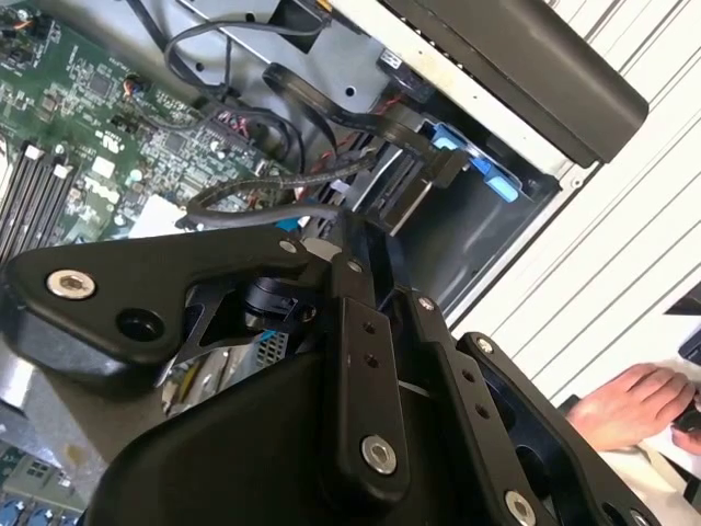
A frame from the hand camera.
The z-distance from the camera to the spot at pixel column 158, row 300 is 7.5 centimetres.
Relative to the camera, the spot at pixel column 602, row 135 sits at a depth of 18.0 centimetres.
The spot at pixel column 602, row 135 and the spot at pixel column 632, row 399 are 54.0 centimetres apart.
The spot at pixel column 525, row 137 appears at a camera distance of 18.0 centimetres.
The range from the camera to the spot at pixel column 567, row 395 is 47.1 centimetres.
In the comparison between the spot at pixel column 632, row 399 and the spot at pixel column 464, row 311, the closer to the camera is the spot at pixel column 464, row 311.
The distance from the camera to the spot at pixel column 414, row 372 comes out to 10.6 centimetres.
